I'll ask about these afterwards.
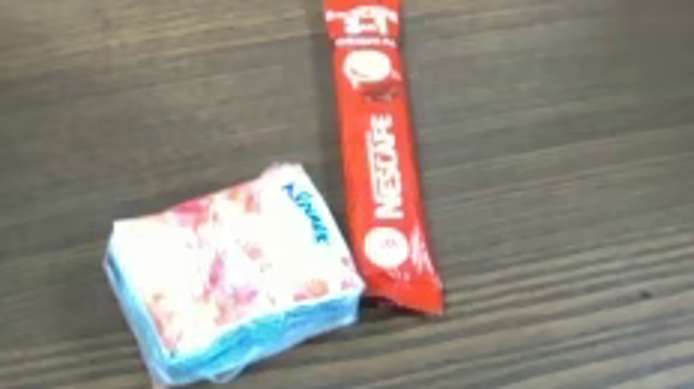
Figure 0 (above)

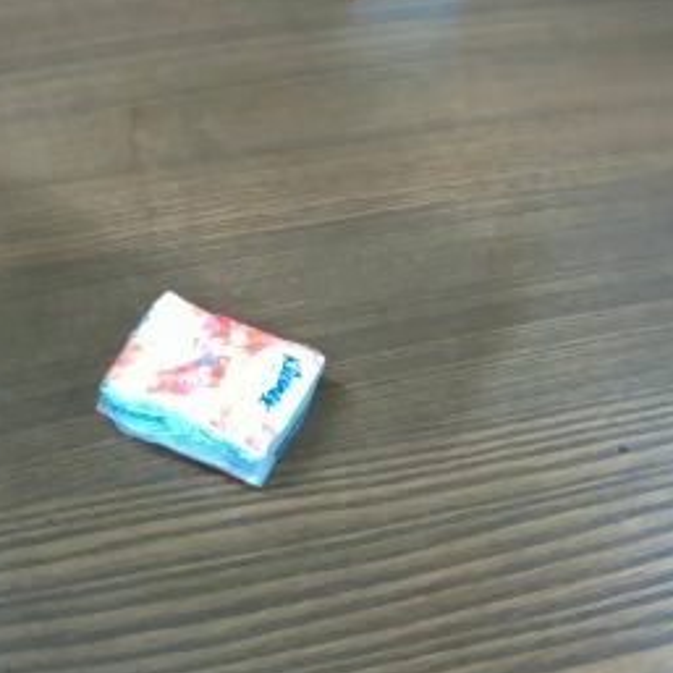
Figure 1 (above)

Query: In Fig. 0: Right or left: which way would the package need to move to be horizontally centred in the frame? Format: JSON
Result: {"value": "right"}
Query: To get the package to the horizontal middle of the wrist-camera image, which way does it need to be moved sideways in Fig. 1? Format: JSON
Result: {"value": "right"}
